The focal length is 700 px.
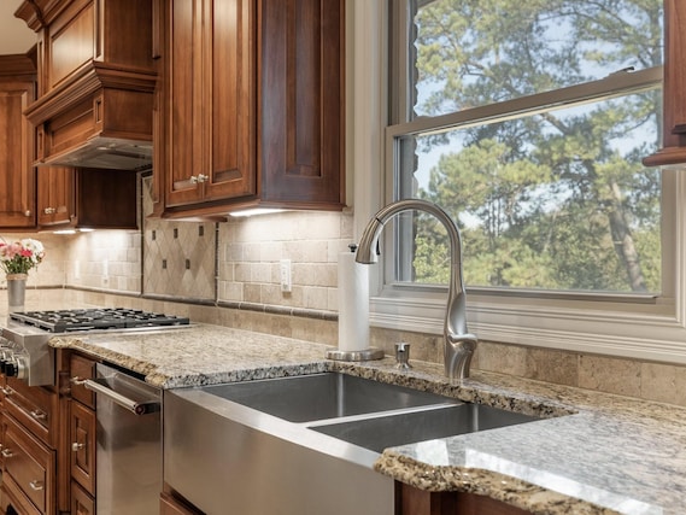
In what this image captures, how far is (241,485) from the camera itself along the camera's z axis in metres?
1.40

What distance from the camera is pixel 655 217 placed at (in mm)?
1565

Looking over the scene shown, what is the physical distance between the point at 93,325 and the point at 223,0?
1.41 metres

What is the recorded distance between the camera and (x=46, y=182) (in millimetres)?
4556

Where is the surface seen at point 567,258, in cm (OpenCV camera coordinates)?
(56, 0, 177)

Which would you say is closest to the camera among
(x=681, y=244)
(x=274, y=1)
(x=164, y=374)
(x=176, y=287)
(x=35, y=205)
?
(x=681, y=244)

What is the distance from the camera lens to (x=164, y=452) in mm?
1742

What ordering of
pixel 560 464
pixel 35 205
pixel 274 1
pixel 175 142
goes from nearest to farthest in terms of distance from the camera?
pixel 560 464, pixel 274 1, pixel 175 142, pixel 35 205

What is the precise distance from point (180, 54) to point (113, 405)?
1313 millimetres

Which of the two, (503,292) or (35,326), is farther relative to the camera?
(35,326)

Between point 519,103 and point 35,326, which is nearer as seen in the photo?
point 519,103

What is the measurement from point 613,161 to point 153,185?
1.82 m

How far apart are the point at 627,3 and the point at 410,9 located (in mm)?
764

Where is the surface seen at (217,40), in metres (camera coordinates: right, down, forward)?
(-0.43, -0.74, 2.36)

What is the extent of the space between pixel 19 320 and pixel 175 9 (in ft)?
5.58

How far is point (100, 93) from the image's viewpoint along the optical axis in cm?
287

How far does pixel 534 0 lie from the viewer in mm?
1859

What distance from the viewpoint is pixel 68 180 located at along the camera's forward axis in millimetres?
4056

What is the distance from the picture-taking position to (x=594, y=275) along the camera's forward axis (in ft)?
5.56

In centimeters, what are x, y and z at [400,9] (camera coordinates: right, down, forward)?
(18, -79, 223)

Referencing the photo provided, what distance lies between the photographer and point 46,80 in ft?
12.0

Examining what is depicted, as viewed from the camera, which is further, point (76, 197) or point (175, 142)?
point (76, 197)

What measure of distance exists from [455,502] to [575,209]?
38.4 inches
